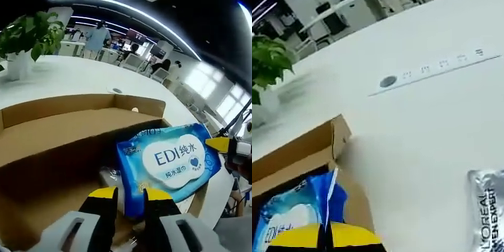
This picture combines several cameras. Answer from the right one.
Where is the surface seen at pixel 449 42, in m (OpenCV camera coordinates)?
(0.185, -0.200, 0.472)

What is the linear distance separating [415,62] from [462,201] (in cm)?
34.6

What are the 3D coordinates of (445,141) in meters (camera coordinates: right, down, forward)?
(0.093, 0.020, 0.279)

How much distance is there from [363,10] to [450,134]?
294.7cm

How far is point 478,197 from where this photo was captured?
0.202 m

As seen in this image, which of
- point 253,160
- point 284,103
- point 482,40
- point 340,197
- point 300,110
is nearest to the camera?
point 340,197

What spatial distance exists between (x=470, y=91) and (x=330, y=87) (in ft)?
1.296

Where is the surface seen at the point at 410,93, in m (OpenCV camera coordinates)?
(0.063, -0.061, 0.395)

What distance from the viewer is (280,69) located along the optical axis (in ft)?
2.035

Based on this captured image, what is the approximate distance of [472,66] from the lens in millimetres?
367

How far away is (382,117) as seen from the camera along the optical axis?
1.246 ft

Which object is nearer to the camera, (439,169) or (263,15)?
(439,169)

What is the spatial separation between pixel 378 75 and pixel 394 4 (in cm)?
235.3

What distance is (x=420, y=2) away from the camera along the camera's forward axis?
96.85 inches

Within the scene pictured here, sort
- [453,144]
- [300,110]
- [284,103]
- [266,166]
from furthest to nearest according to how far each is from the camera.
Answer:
[284,103]
[300,110]
[266,166]
[453,144]

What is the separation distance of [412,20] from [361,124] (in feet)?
1.747

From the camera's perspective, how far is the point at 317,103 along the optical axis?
0.551 meters

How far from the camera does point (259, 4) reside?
4.257 m

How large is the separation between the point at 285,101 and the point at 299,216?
25.51 inches

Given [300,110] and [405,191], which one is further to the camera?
[300,110]

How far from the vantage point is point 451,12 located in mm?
613

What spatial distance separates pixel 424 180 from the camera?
0.250 metres

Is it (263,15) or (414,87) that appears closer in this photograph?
(414,87)
